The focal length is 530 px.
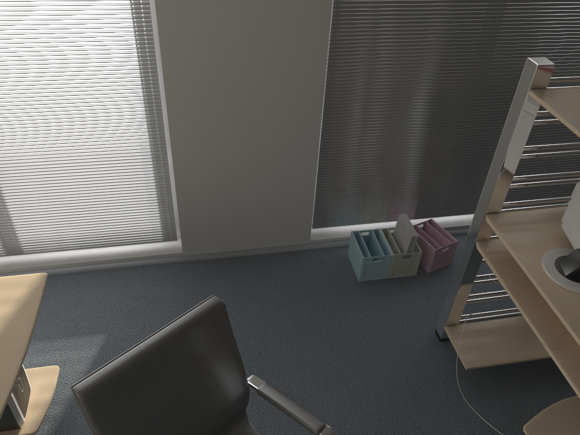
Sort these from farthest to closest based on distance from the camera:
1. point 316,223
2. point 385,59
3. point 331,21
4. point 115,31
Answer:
1. point 316,223
2. point 385,59
3. point 331,21
4. point 115,31

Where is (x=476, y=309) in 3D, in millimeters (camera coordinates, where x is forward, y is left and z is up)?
(3061, -1079, -532)

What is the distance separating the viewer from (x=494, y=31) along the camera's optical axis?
2.80m

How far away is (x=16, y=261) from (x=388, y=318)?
7.16 feet

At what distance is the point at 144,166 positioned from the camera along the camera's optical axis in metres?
2.90

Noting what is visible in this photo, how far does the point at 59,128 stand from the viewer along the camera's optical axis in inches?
105

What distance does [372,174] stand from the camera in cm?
324

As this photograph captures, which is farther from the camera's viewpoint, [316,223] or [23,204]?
[316,223]

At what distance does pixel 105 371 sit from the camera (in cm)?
142

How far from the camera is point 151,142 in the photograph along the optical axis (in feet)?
9.26

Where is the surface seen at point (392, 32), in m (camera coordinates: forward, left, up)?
(2.69, -0.52, 0.94)

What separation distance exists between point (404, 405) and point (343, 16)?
1909 millimetres

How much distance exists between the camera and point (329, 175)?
3179 millimetres

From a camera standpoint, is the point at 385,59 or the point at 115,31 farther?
the point at 385,59

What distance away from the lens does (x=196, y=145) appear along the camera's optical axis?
9.18ft

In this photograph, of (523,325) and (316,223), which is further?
(316,223)

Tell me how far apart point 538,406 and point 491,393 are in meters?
0.23

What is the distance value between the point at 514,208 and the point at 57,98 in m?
2.20

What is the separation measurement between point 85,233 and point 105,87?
0.94m

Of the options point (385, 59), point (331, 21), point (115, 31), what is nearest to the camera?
point (115, 31)

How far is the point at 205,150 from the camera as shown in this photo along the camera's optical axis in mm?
2828

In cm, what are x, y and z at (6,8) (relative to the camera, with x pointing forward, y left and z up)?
(229, 121, 89)

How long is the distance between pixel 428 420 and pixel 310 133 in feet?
5.13
